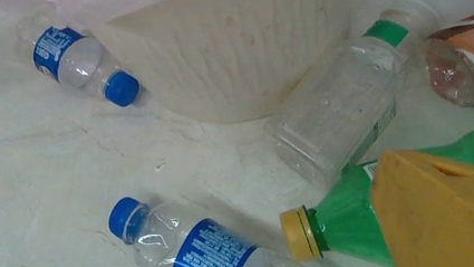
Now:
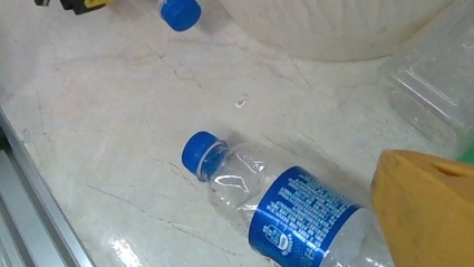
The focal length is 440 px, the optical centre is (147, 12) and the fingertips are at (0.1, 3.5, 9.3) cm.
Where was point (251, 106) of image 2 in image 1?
[168, 169]
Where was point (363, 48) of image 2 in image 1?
[253, 109]
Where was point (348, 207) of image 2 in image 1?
[248, 248]
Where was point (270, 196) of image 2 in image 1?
[185, 248]
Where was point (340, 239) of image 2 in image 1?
out of view
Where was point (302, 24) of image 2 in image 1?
[201, 94]
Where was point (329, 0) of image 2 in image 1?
[218, 74]
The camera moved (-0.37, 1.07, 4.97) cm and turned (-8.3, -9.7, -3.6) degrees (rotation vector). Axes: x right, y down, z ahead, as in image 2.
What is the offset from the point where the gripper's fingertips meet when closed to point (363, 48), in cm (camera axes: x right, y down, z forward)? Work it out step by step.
Same point in image 1: (253, 109)
Lens distortion: small
With the camera's turn undone = (253, 109) rotated by (8.3, 9.7, 3.6) degrees = (328, 56)
Parallax in x = 328 - 363 = -35 px
Pixels from centre = 328 - 147 = 181 px
Depth = (focal length * move right - pixels from centre * move ahead) / parallax = (440 * (-0.37) - 181 * 4.97) / (-35) = (-162.8 - 899.57) / (-35) = -1062.37 / (-35) = 30.4 cm
Right of the camera = (x - centre x) * depth / focal length = (363 - 147) * 30.4 / 440 = 14.9 cm
Down from the camera = (y - centre y) * depth / focal length = (48 - 12) * 30.4 / 440 = 2.5 cm
Offset = (right, down, depth) - fingertips = (14.9, 2.5, 30.4) - (0.1, 3.5, 9.3) = (14.8, -1.0, 21.1) cm
Between the fingers? no
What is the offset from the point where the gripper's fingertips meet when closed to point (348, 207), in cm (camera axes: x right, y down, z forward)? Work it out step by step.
Same point in image 1: (248, 248)
Lens distortion: small
With the camera's turn undone = (248, 248) rotated by (8.3, 9.7, 3.6) degrees = (308, 189)
Parallax in x = 308 - 348 = -40 px
Pixels from centre = 308 - 147 = 161 px
Depth = (focal length * move right - pixels from centre * move ahead) / parallax = (440 * (-0.37) - 161 * 4.97) / (-40) = (-162.8 - 800.17) / (-40) = -962.97 / (-40) = 24.1 cm
Right of the camera = (x - centre x) * depth / focal length = (348 - 147) * 24.1 / 440 = 11.0 cm
Down from the camera = (y - centre y) * depth / focal length = (207 - 12) * 24.1 / 440 = 10.7 cm
Offset = (right, down, depth) - fingertips = (11.0, 10.7, 24.1) - (0.1, 3.5, 9.3) = (10.9, 7.2, 14.8) cm
Between the fingers? no
